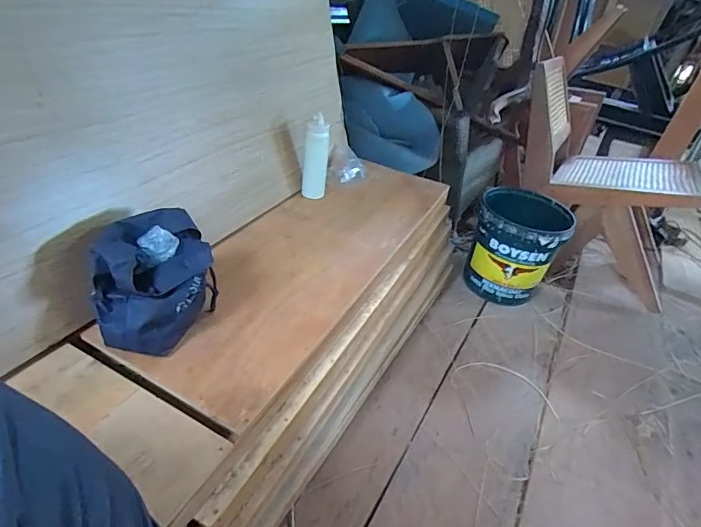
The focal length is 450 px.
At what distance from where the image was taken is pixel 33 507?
0.543 feet

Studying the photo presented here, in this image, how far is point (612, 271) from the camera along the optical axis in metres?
1.886

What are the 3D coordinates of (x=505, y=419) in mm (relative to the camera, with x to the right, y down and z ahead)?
(400, 400, 1152)

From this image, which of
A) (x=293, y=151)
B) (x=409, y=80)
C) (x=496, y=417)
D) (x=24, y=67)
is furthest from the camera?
(x=409, y=80)

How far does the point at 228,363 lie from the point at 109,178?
401mm

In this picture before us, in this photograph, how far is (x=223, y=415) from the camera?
2.311 ft

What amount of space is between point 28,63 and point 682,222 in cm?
266.5

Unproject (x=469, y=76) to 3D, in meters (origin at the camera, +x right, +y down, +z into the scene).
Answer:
(0.465, -0.733, 1.751)

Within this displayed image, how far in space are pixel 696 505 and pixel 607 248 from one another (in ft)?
3.902

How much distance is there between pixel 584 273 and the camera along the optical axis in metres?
1.834

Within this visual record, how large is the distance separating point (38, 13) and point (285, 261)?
24.26 inches

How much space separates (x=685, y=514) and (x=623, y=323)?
69.8 cm

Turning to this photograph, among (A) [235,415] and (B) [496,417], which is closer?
(A) [235,415]

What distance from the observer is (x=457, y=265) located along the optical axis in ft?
6.185

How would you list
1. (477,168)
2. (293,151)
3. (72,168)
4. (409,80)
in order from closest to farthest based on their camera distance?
(72,168) → (293,151) → (409,80) → (477,168)

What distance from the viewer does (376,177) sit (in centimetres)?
149.9

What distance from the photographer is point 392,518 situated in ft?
3.004

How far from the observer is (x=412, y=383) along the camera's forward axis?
1212 mm

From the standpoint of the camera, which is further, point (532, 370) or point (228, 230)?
point (532, 370)

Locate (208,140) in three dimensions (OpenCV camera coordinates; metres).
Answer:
(-0.319, -0.275, 1.004)

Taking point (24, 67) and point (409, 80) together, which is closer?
point (24, 67)

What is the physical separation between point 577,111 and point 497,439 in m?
1.713

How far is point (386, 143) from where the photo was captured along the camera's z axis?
5.230ft
